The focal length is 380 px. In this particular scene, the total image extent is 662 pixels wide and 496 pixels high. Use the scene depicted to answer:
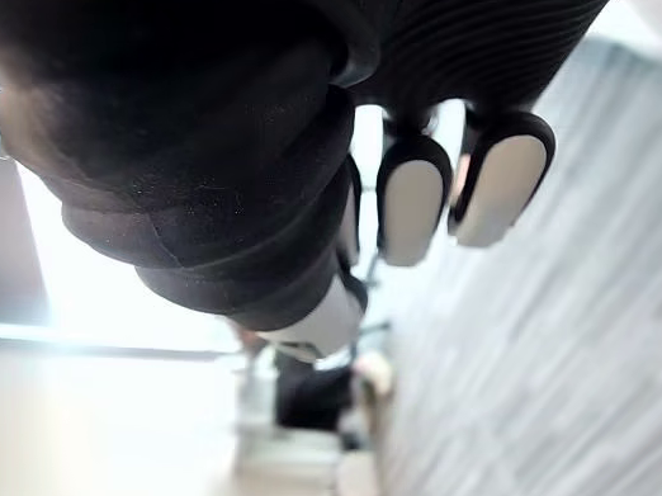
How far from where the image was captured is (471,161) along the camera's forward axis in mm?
103

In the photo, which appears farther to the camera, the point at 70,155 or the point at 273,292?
the point at 273,292

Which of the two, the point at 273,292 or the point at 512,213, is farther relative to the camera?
the point at 512,213

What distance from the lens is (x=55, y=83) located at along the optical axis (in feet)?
0.14

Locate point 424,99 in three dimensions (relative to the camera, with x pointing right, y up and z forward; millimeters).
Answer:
(21, 33, 84)

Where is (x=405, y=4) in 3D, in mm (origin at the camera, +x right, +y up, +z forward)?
(12, 40, 61)

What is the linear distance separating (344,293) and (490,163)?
0.05m

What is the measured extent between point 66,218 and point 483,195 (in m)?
0.10

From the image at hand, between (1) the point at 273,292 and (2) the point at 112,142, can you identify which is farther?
(1) the point at 273,292

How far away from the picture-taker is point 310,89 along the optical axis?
5.5cm

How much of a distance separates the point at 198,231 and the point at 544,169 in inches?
3.51

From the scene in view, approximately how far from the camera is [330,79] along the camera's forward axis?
0.06 metres

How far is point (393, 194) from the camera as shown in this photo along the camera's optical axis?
0.328 feet

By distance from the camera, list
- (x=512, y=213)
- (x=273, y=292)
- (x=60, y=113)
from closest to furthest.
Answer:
(x=60, y=113), (x=273, y=292), (x=512, y=213)

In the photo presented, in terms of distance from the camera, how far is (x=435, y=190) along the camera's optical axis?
0.10 meters

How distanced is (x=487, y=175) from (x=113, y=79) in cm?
8.9

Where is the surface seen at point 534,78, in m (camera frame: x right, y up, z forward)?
(0.043, 0.036, 0.079)

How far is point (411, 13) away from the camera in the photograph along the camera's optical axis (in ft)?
0.21

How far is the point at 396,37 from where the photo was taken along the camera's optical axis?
67 mm

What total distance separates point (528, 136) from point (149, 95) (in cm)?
8.2

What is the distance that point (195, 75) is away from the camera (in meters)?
0.04

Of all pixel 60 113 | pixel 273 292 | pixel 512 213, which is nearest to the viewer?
pixel 60 113
